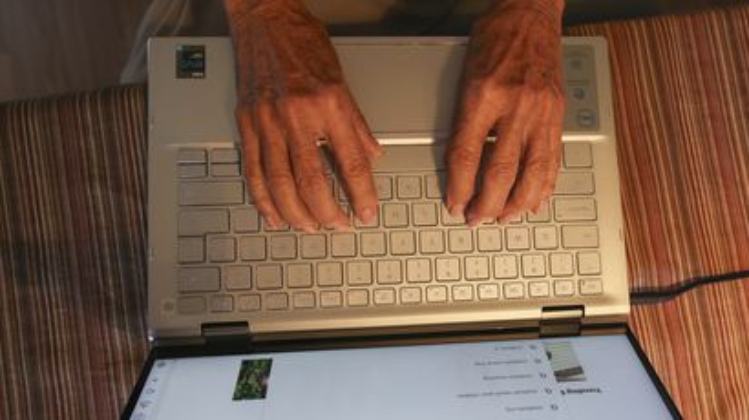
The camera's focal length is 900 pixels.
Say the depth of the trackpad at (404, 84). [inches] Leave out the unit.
24.3

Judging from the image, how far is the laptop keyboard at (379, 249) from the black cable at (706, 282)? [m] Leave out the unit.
0.246

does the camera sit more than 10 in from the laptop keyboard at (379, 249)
yes

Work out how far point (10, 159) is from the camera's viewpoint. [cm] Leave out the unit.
64.0

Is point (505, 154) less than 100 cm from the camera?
yes

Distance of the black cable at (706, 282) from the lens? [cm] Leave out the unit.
66.4

